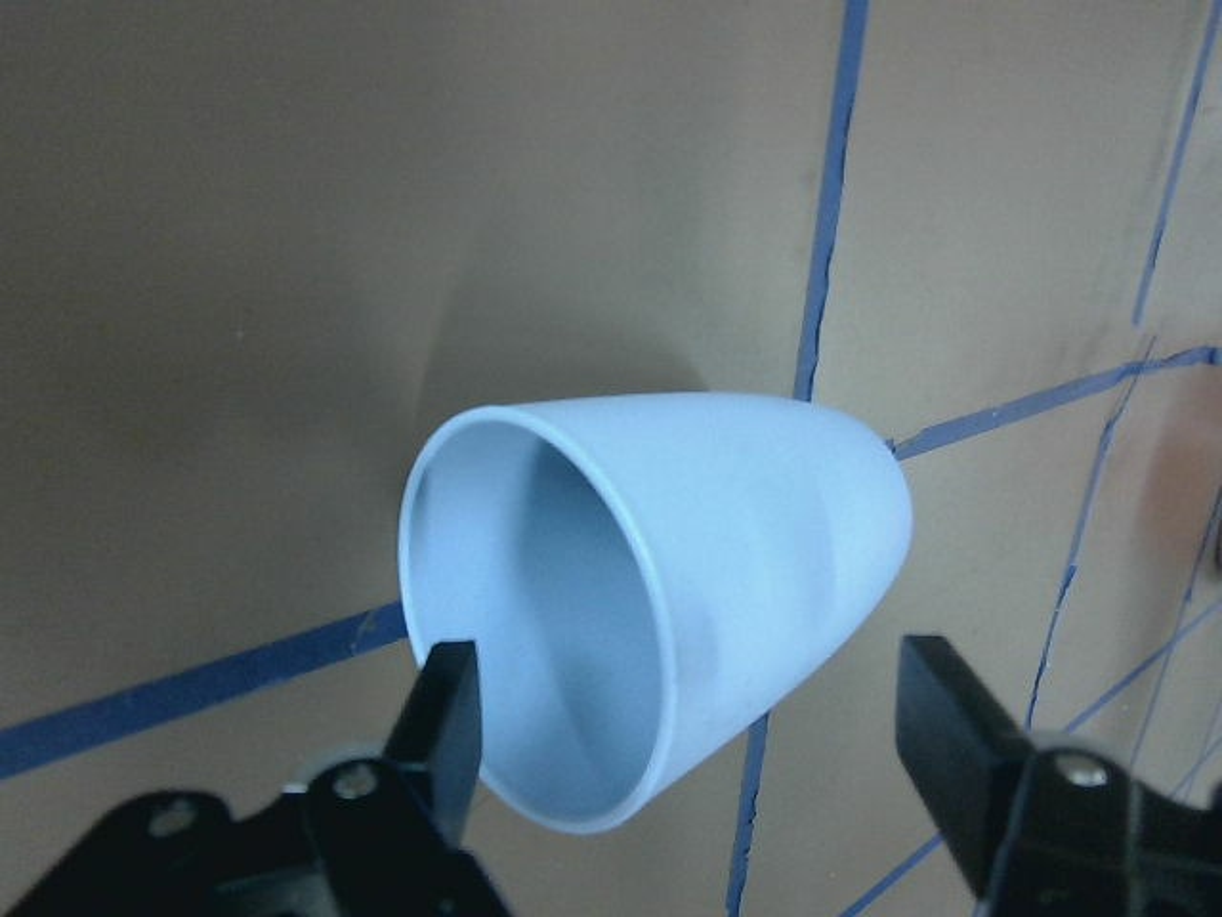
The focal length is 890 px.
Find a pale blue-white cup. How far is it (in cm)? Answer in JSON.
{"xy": [652, 562], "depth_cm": 13.6}
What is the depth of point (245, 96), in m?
0.144
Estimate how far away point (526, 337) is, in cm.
19.5
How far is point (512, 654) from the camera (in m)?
0.193
